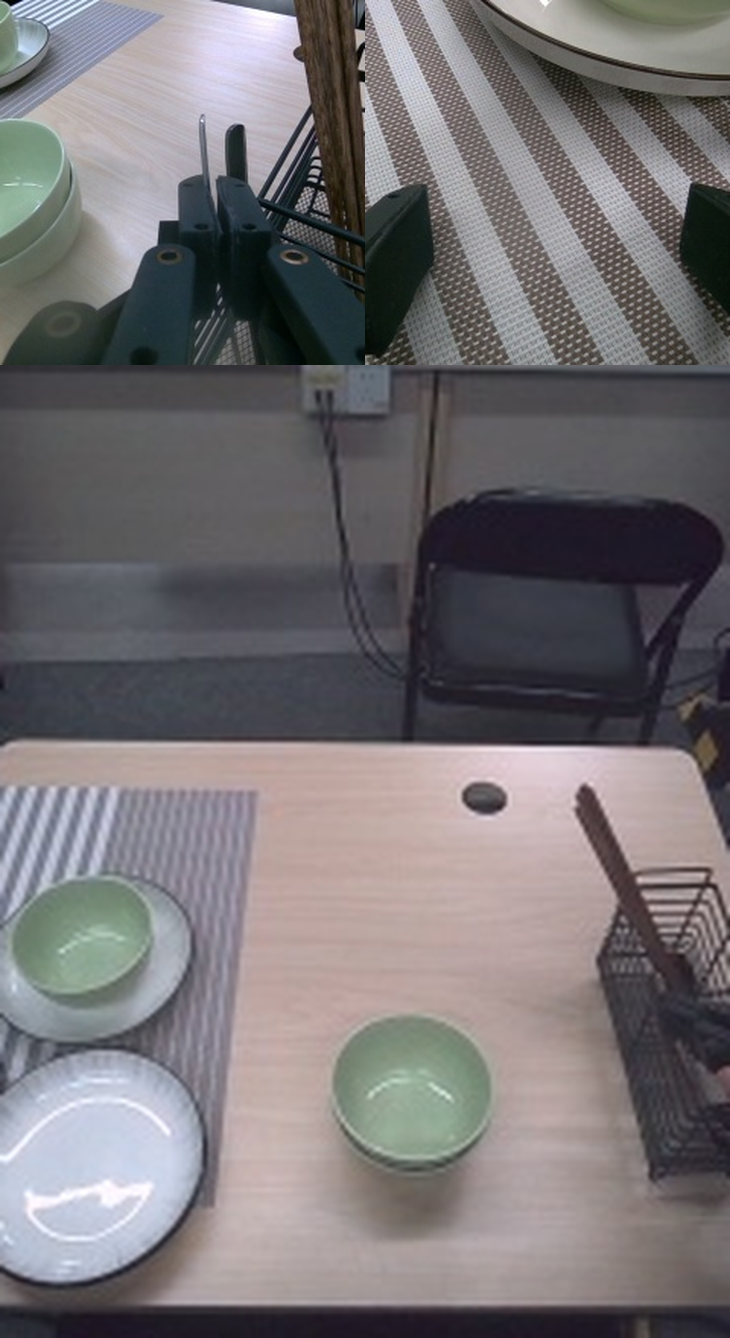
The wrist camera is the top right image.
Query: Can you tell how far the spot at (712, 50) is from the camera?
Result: roughly 14.9 cm
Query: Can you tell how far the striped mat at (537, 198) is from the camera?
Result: roughly 11.1 cm
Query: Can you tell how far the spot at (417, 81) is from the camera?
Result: roughly 13.2 cm
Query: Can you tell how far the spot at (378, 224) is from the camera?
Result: roughly 6.6 cm
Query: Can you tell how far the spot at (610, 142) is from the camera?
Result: roughly 12.4 cm
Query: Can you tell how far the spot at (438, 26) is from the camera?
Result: roughly 14.8 cm
